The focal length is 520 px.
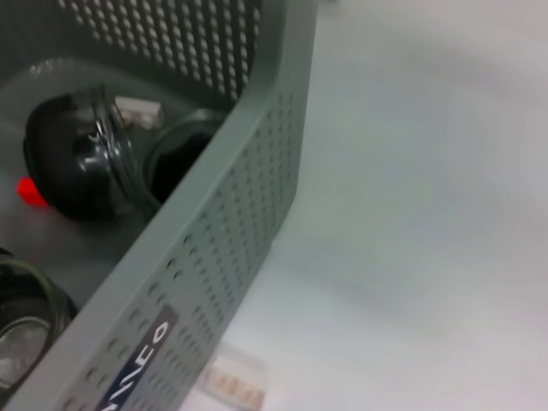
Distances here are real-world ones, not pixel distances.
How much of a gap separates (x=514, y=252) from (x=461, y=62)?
153 millimetres

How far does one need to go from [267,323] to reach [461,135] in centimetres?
18.2

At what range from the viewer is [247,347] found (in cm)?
28.8

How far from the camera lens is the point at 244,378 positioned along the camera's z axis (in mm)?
279

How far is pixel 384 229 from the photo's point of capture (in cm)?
32.0

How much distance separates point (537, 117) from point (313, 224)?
175 mm

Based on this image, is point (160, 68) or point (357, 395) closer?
point (357, 395)

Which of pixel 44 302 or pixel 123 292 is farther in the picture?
pixel 44 302

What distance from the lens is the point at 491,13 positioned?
0.410 meters

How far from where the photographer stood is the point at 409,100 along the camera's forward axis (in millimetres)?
369

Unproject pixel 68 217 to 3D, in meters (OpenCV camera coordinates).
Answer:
(-0.110, 0.005, 0.291)

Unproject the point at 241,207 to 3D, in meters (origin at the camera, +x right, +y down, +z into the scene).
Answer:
(-0.011, -0.001, 0.217)

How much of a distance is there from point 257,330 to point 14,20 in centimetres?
25.8

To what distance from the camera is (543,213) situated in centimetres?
32.3

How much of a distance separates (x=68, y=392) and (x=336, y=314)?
18.6 cm

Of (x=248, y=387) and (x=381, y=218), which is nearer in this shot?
(x=248, y=387)

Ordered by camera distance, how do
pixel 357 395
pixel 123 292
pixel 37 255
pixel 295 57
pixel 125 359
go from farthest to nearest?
pixel 37 255
pixel 357 395
pixel 295 57
pixel 125 359
pixel 123 292

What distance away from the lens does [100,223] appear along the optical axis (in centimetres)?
32.5

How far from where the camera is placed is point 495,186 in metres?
0.333

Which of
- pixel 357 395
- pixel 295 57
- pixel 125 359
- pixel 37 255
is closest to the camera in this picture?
pixel 125 359

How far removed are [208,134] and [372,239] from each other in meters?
0.118

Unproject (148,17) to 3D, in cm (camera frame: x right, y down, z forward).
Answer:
(-7.2, -11.5, 31.6)

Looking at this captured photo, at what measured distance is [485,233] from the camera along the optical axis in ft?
1.041
